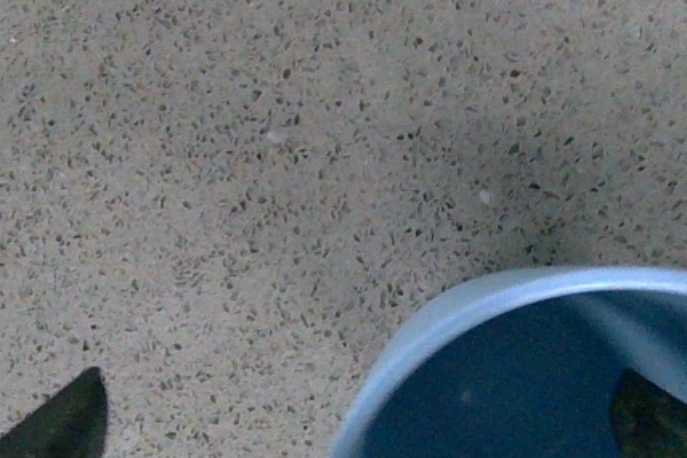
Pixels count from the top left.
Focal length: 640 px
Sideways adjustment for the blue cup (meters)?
Approximately 0.05 m right.
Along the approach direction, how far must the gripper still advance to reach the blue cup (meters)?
That'd be 0.06 m.
